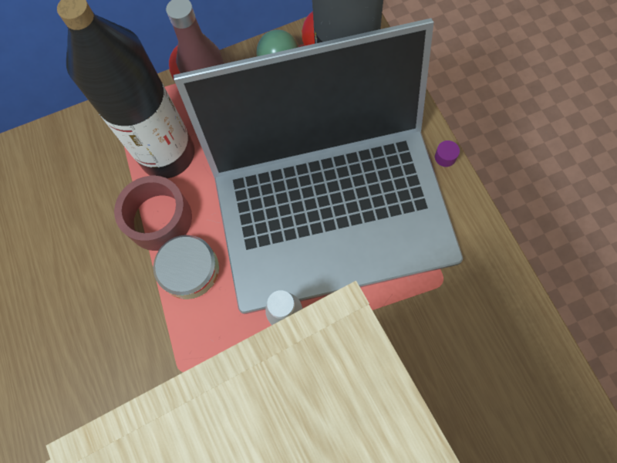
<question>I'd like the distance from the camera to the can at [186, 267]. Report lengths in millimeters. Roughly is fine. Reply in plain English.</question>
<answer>The can at [186, 267] has a depth from the camera of 729 millimetres.</answer>
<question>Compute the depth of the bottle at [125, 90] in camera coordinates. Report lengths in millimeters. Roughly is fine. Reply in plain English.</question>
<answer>Measured from the camera, the bottle at [125, 90] is 607 millimetres away.</answer>
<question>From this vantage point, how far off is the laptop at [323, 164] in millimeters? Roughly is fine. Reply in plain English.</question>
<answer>Looking through the camera, the laptop at [323, 164] is about 793 millimetres away.</answer>
